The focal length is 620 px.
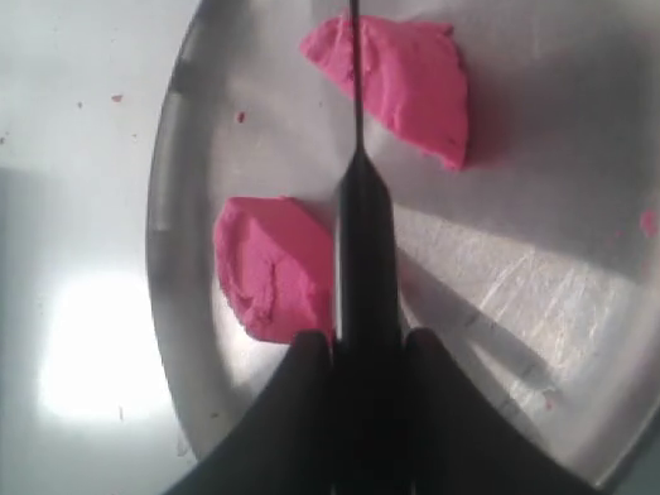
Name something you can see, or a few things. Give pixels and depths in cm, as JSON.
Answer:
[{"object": "knife", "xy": [362, 239], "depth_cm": 11.5}]

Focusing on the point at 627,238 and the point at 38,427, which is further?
the point at 38,427

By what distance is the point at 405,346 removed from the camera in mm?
106

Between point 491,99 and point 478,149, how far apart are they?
1.7 centimetres

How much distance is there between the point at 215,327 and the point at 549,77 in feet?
0.604

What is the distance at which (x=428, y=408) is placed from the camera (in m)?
0.086

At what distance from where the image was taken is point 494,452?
0.075 m

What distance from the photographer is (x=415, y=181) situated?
216 millimetres

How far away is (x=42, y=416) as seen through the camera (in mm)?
443

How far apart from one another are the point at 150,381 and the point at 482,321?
0.702 feet

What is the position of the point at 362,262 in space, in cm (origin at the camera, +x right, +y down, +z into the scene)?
(0.6, 0.3, 11.3)

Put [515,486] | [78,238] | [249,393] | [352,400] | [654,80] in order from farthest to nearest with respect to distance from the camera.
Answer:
[78,238] > [249,393] > [654,80] > [352,400] > [515,486]

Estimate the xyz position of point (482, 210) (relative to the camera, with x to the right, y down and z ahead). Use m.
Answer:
(0.048, -0.012, 0.194)

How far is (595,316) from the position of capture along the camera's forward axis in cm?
16.4

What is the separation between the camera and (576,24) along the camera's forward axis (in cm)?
17.9

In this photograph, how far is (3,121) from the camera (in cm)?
59.6

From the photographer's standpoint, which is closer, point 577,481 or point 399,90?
point 577,481

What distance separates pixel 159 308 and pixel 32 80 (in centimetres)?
34.7
